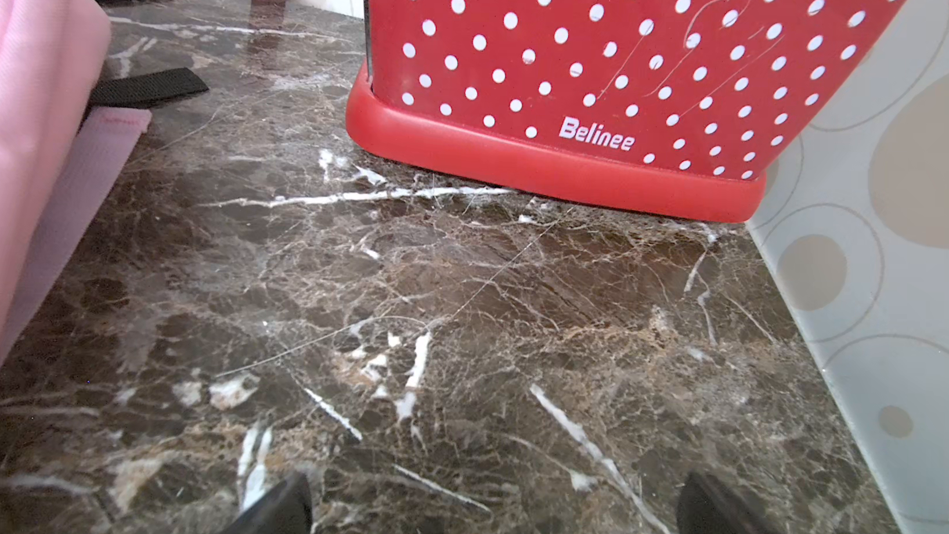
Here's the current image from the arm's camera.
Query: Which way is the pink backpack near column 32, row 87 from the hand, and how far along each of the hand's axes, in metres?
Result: About 0.157 meters to the left, 0.082 meters up and 0.079 meters forward.
